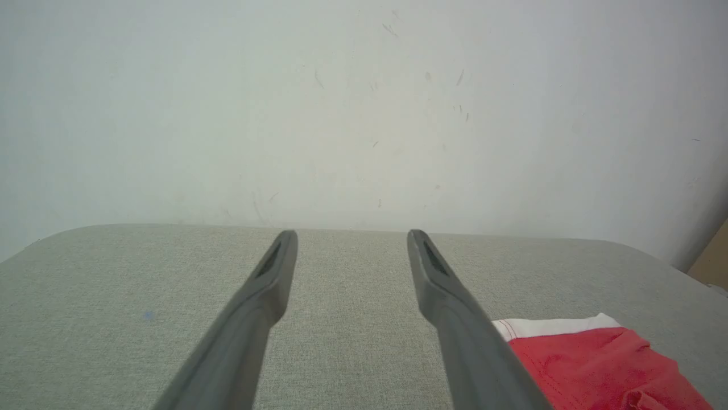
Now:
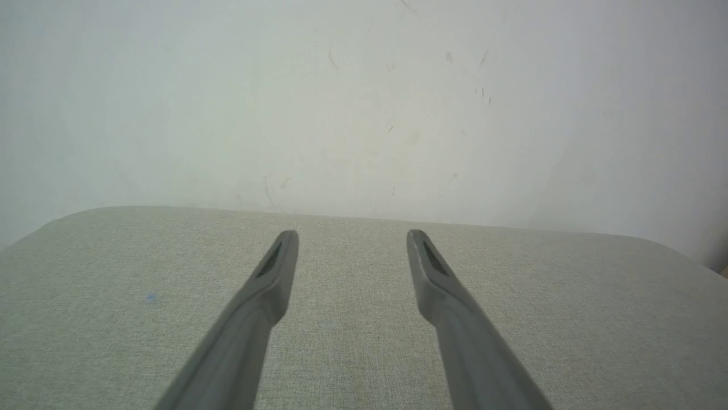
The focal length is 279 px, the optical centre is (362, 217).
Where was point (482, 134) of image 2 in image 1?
[462, 147]
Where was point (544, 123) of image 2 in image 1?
[518, 136]
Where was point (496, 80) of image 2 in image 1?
[472, 97]
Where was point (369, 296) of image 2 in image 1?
[361, 306]
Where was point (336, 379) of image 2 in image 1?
[334, 386]
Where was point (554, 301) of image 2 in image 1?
[533, 304]
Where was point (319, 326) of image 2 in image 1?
[315, 336]
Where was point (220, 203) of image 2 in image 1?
[208, 218]
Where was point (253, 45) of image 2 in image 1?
[242, 65]
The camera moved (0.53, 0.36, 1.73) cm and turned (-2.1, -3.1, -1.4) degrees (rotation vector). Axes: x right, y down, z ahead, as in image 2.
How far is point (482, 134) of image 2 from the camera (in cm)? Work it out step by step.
Match in image 1: (462, 147)
Lens distortion: small
Corrected for the turn = (462, 147) rotated by (2.1, 3.1, 1.4) degrees = (482, 137)
Shift in y = 137 - 134 = 3 px, too small to triangulate
Estimated depth ≈ 56.2 cm
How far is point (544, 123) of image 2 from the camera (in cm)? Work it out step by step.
Match in image 1: (518, 136)
Lens distortion: small
Corrected for the turn = (518, 136) rotated by (2.1, 3.1, 1.4) degrees = (543, 126)
Shift in y = 126 - 123 = 3 px, too small to triangulate
Estimated depth ≈ 55.6 cm
